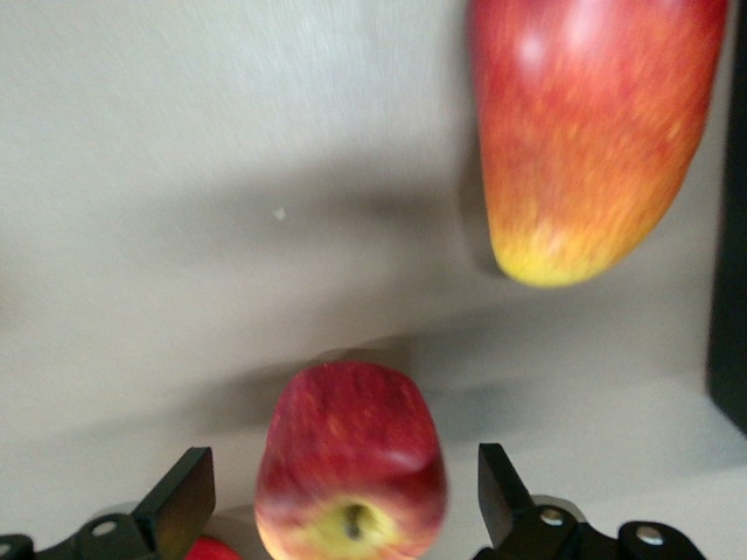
(1) If I'm looking through this camera, how far away is the red apple at x=350, y=461? [cm] Roughly is fine.
Solution: Maybe 13 cm.
